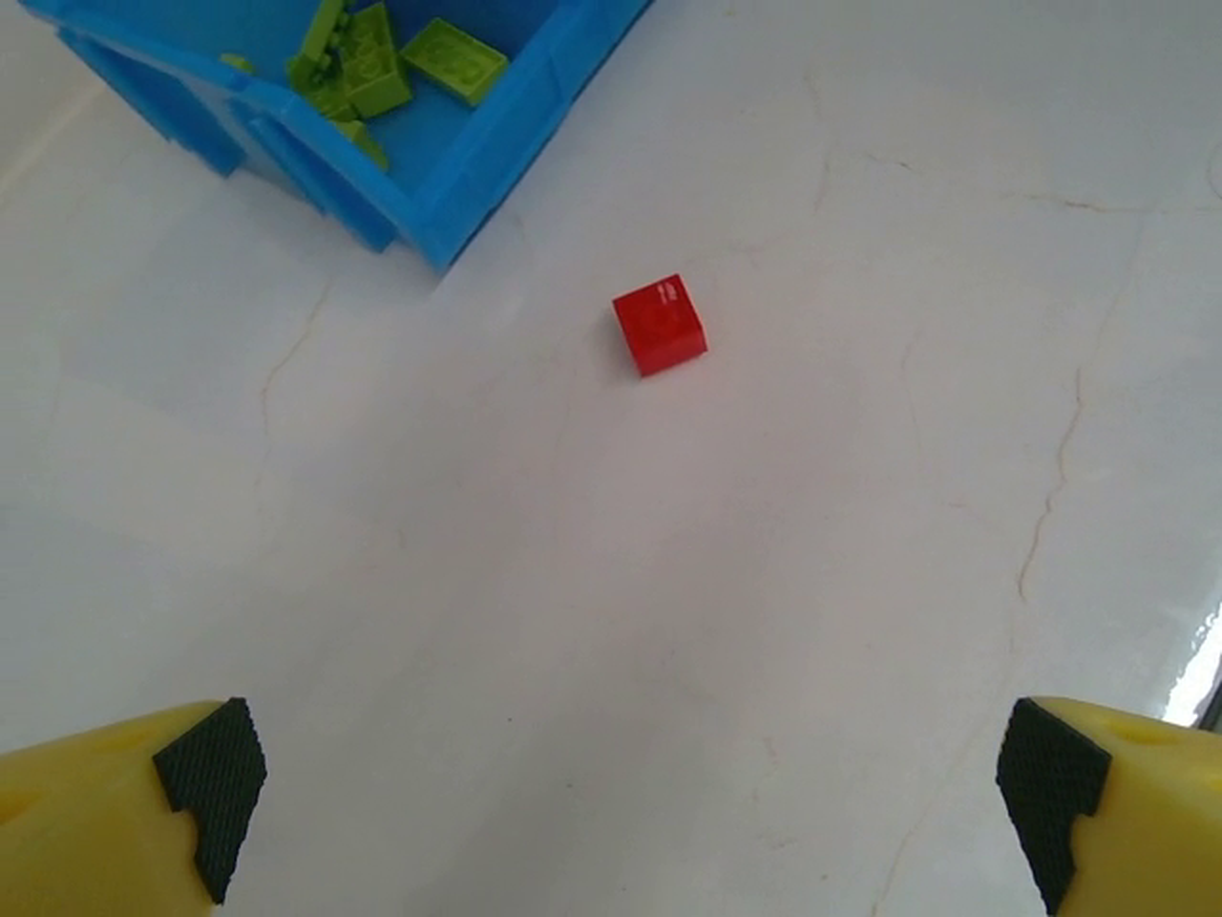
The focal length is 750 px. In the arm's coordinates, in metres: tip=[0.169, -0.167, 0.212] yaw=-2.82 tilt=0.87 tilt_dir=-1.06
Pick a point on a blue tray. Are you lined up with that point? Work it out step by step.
Blue tray: pixel (480, 172)
Going straight down, the gripper lands at: (749, 762)
Offset right in the picture ≈ -0.100 m
Offset up in the picture ≈ 0.255 m
Picture right, in the arm's axes = (cos(yaw), sin(yaw)) = (cos(-2.82), sin(-2.82)) = (-0.949, -0.316)
Picture up, in the arm's axes = (-sin(yaw), cos(yaw)) = (0.316, -0.949)
Move = offset right · picture right + offset up · picture up = -0.100 · (-0.949, -0.316) + 0.255 · (0.316, -0.949) = (0.175, -0.210) m
Goal = tip + move = (0.169, -0.167) + (0.175, -0.210) = (0.344, -0.377) m
Distance to move = √(0.175² + (-0.210)²) = 0.273 m
Lined up (within 0.02 m)? 0.273 ≥ 0.02, so no
